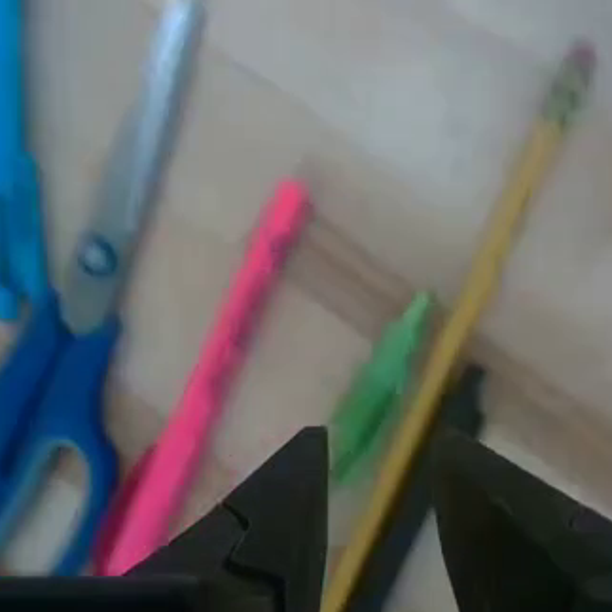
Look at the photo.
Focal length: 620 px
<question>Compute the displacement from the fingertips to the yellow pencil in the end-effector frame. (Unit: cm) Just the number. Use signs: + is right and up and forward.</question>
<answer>[+5.3, +6.1, +7.8]</answer>
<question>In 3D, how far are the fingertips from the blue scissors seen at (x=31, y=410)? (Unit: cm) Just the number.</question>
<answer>12.2</answer>
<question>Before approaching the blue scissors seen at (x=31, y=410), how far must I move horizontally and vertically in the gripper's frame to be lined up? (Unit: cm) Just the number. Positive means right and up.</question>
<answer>[-9.8, -2.7]</answer>
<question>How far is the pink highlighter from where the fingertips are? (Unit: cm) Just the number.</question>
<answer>9.1</answer>
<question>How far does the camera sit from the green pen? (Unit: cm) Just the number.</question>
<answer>17.1</answer>
